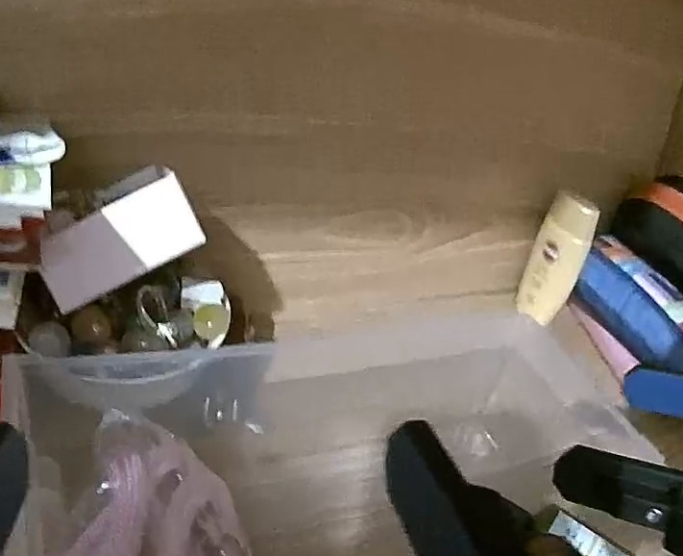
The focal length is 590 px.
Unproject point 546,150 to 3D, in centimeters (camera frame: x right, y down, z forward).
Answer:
(15.6, -9.2, 41.6)

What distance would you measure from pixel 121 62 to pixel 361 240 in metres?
0.190

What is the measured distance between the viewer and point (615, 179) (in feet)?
1.536

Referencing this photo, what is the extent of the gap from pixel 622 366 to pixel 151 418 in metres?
0.338

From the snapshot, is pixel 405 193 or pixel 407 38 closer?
pixel 407 38

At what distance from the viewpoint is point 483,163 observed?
1.303 feet

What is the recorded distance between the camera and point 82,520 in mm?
167

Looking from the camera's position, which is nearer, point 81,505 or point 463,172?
point 81,505

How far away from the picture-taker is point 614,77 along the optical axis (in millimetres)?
408

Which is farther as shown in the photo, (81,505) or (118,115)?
(118,115)

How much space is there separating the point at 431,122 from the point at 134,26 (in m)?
0.190

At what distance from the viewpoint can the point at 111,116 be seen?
272 millimetres

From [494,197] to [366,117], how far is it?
13.0 cm

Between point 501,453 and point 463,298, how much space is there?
162 millimetres

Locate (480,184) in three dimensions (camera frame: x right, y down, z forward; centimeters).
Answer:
(10.0, -6.5, 40.6)

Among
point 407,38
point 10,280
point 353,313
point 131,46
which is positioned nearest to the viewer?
point 10,280

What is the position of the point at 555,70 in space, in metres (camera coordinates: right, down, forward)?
(0.157, -0.142, 0.382)

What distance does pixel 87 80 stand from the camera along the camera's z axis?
0.257 meters

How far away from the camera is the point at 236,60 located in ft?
0.941

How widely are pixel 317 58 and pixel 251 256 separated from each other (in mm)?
124

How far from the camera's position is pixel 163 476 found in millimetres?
202

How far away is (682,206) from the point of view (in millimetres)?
404

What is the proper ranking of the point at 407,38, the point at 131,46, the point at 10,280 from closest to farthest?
the point at 10,280 < the point at 131,46 < the point at 407,38
